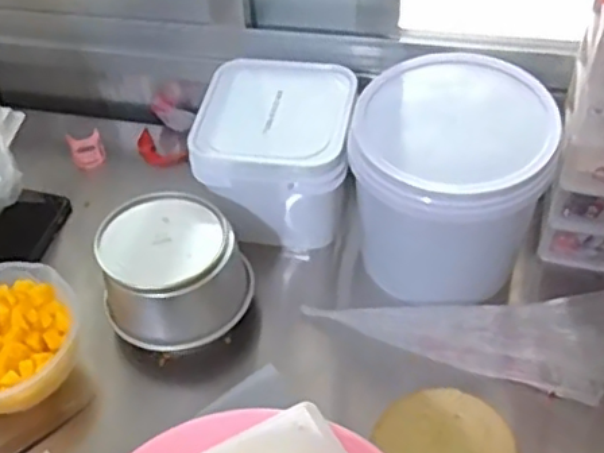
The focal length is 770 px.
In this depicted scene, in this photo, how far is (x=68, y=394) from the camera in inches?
30.28

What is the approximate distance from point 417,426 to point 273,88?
40.0 cm

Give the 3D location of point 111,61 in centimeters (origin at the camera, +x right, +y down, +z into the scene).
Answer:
(-25.3, -21.8, 102.7)

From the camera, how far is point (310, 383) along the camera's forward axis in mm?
1048

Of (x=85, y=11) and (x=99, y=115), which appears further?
(x=99, y=115)

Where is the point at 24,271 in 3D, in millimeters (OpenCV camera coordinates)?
(-284, 46, 780)

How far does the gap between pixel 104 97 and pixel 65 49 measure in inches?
3.93

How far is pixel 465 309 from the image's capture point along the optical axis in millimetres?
785

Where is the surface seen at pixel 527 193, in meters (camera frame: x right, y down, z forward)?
(0.211, -0.030, 0.734)

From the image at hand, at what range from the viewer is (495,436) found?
71.0 centimetres

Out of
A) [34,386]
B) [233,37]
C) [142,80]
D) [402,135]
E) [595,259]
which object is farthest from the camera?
[142,80]

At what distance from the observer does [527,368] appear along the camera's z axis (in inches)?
30.04

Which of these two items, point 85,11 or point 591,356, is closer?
point 591,356

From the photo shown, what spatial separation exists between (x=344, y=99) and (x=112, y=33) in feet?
1.087

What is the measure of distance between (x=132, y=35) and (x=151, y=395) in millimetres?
455

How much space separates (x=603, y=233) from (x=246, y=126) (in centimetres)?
39.5

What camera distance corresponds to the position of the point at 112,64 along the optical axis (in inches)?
40.54

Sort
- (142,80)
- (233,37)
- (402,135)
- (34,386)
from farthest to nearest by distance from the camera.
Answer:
(142,80) > (233,37) > (402,135) > (34,386)

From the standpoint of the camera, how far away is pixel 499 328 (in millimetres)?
767

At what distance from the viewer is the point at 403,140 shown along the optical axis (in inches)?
30.60

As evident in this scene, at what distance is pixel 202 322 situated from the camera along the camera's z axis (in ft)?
2.583

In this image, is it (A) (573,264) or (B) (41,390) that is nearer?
(B) (41,390)

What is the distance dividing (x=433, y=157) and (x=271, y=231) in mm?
218
